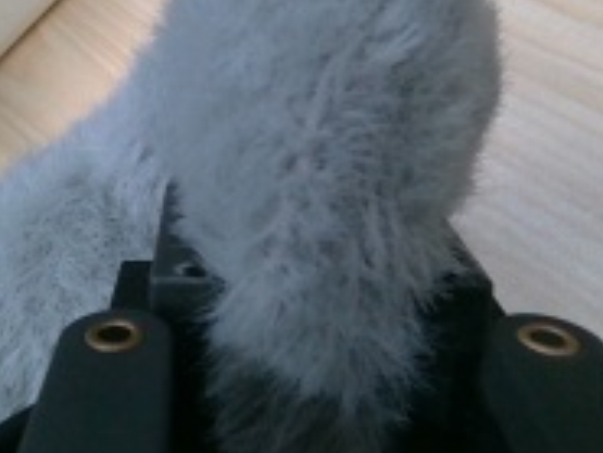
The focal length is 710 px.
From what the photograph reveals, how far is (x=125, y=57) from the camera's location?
0.28m

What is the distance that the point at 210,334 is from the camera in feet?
0.26

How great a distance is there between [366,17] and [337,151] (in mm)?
15

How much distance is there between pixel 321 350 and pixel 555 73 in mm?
172

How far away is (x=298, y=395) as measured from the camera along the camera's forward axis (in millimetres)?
79

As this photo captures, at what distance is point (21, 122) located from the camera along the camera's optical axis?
289 millimetres

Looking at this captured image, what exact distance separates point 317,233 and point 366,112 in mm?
14

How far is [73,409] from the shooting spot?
6.1 cm

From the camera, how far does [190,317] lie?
80 mm

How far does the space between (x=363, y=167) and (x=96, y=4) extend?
268 millimetres

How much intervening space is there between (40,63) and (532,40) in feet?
0.67

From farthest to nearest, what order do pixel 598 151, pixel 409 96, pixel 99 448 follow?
1. pixel 598 151
2. pixel 409 96
3. pixel 99 448

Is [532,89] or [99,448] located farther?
[532,89]

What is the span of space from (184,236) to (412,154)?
2.9 centimetres

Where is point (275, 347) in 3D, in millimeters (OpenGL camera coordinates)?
(-3, -13, -78)

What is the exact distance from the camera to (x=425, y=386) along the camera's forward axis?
8.1cm

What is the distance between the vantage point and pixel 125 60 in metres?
0.28

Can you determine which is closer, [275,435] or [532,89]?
[275,435]

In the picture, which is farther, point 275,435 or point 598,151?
point 598,151

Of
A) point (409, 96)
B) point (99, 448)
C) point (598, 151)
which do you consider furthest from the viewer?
point (598, 151)

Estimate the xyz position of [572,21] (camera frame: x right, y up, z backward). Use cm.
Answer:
(8.3, 6.4, -22.7)

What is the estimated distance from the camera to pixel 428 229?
82 millimetres

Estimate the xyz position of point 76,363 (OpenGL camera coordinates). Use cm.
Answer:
(-2.2, -1.3, -6.7)
